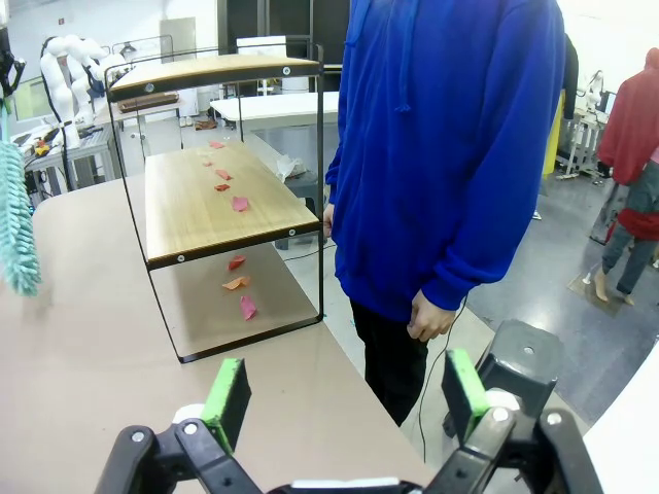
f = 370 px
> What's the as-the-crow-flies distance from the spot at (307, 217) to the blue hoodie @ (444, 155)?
219 millimetres
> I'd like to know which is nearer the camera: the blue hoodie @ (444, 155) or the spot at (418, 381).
The blue hoodie @ (444, 155)
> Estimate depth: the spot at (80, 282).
577 millimetres
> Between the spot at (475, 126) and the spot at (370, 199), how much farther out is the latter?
166 millimetres
